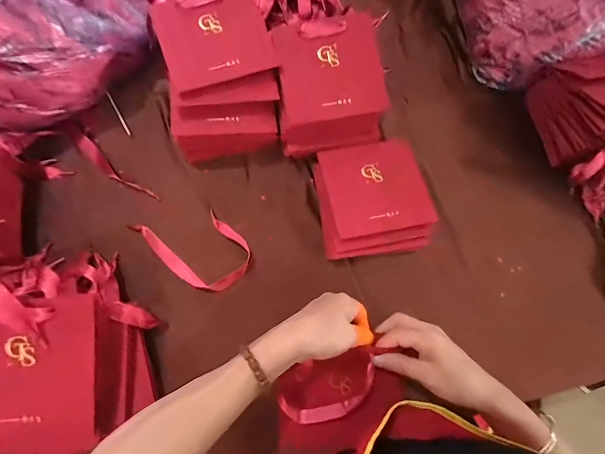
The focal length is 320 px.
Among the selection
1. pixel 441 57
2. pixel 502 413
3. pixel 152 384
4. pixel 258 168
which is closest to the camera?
pixel 502 413

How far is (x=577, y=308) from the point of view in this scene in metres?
0.455

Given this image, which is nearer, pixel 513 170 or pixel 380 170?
pixel 380 170

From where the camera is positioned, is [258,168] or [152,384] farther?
[258,168]

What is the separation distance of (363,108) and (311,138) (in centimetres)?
8.2

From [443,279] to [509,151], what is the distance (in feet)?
0.817

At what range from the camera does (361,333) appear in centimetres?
34.8

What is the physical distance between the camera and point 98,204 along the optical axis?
0.461 metres

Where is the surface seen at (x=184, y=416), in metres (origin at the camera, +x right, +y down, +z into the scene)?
(-0.092, 0.148, 0.255)

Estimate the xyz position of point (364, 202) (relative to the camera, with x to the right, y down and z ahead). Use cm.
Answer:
(8.8, -3.5, 44.3)

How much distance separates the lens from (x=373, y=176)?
453 mm

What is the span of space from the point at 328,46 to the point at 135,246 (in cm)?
38.4

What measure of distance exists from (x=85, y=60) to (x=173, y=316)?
0.370m

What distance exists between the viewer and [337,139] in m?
0.447

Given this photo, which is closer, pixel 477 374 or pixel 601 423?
pixel 477 374

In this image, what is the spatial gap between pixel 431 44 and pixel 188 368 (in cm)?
65.8

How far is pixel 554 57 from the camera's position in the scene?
0.485 metres

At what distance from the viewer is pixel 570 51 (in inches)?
19.20

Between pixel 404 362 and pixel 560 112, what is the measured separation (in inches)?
17.82

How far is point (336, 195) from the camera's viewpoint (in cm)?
44.0

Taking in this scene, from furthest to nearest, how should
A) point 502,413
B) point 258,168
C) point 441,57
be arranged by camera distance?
point 441,57 → point 258,168 → point 502,413

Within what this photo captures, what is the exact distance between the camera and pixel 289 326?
0.289 m

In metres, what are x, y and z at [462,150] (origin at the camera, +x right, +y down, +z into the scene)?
(0.272, -0.130, 0.534)
